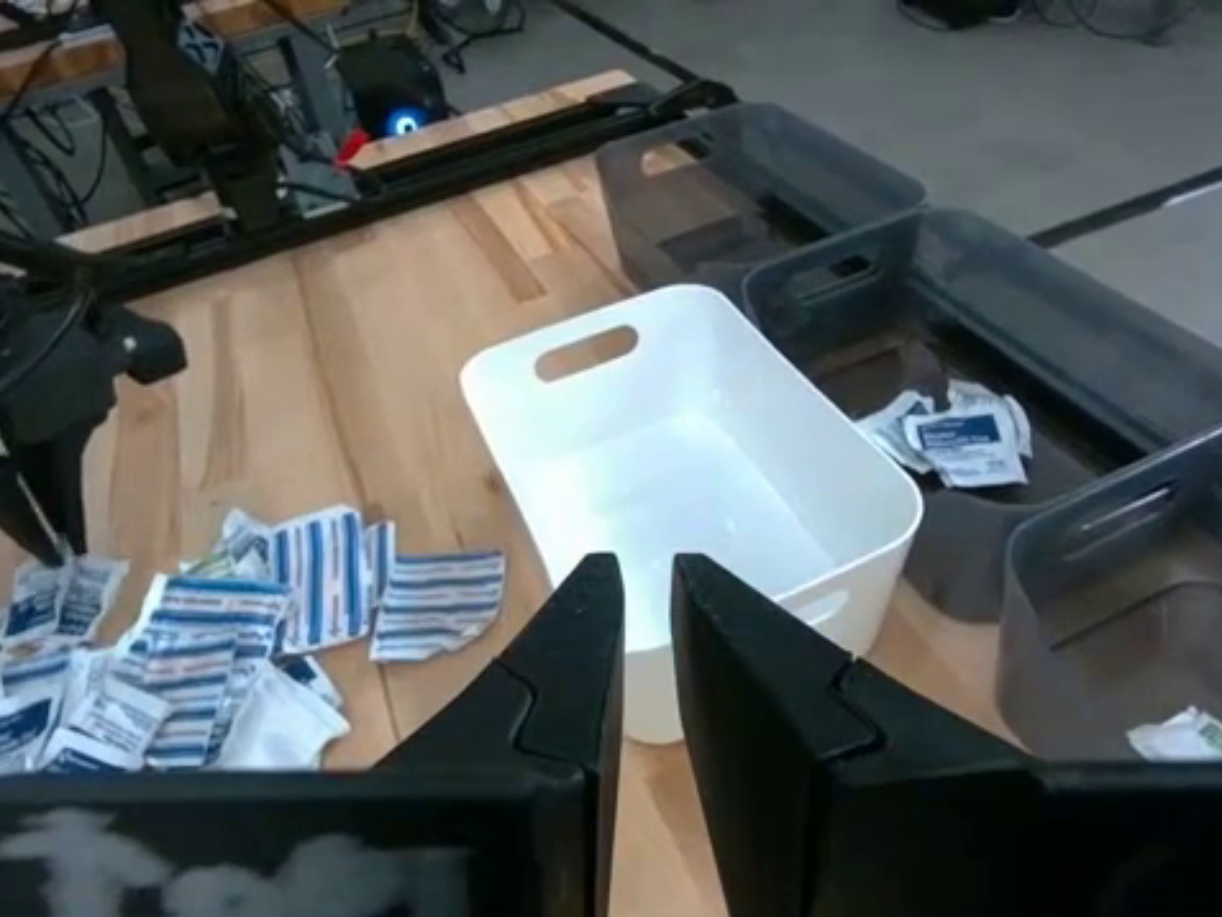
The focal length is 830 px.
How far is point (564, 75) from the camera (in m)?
3.367
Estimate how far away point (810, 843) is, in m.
0.062
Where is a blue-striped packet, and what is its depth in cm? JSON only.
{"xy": [318, 539], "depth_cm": 43.6}
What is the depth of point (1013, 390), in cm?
44.0
